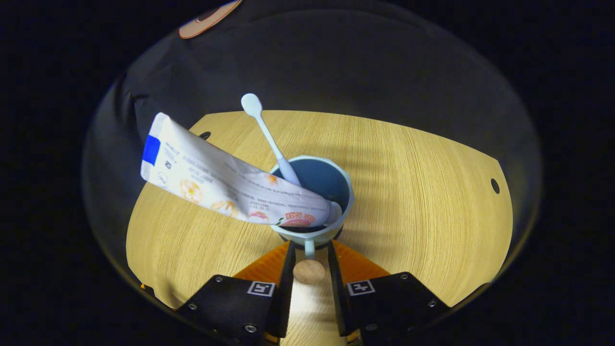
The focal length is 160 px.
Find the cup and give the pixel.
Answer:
[328, 178]

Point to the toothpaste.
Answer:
(230, 185)

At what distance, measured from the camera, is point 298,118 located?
0.399 m

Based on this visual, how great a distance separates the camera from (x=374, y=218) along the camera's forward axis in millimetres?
224

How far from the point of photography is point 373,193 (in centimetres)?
25.0

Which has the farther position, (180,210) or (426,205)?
(180,210)

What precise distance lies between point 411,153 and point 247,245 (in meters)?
0.397

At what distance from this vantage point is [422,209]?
8.64 inches

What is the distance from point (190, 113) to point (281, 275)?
2.271ft

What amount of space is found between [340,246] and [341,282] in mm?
58

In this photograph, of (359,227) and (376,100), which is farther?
(376,100)

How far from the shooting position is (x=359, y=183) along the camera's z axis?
10.43 inches

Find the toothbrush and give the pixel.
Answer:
[271,139]

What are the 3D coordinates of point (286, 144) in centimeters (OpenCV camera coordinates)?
(-5.0, -8.4, 33.7)

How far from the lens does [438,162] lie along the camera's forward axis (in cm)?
27.5

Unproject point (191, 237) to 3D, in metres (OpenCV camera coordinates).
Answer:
(-0.239, 0.138, 0.222)

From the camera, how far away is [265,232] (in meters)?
0.221

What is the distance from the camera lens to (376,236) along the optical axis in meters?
0.207

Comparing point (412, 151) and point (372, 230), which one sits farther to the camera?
point (412, 151)

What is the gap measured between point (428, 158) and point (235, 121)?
0.572m
